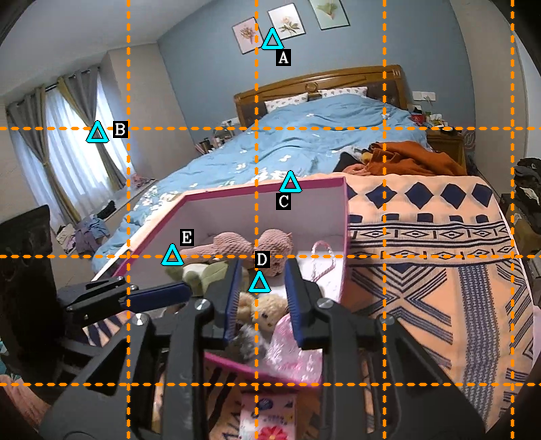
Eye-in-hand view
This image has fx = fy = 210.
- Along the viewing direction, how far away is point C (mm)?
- 285 millimetres
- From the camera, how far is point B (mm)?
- 1780 millimetres
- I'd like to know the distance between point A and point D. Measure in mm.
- 2248 millimetres
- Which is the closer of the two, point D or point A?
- Point D
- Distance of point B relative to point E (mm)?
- 2546 millimetres
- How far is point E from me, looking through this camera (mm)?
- 344 millimetres
